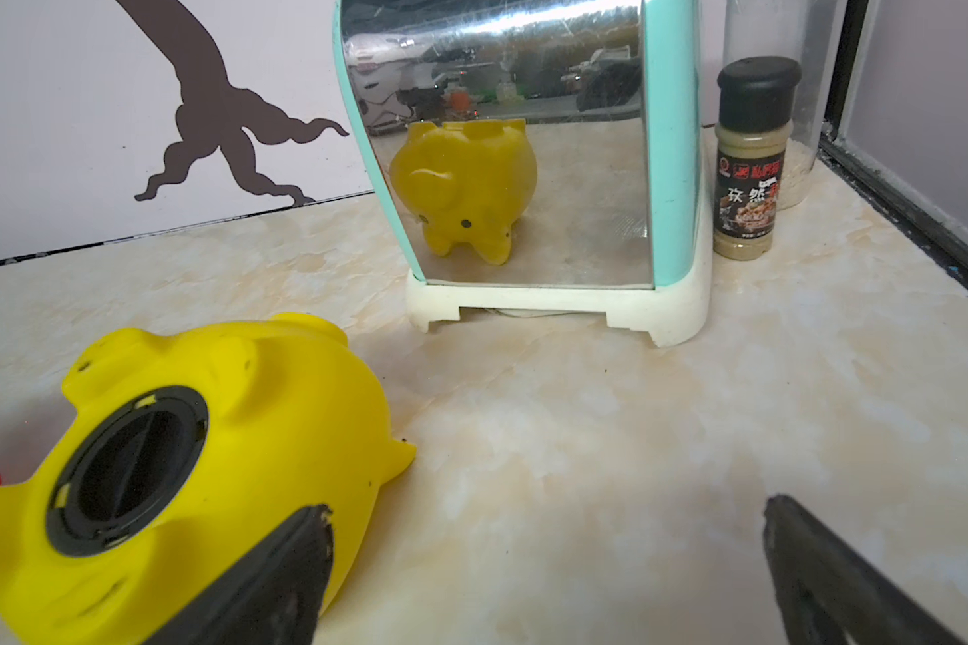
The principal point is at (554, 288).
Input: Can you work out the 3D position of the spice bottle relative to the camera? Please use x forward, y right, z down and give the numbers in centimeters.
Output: [23.6, 11.3, -9.4]
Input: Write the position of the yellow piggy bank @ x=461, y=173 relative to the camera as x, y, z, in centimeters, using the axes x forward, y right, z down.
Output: [21.5, -4.0, -4.5]
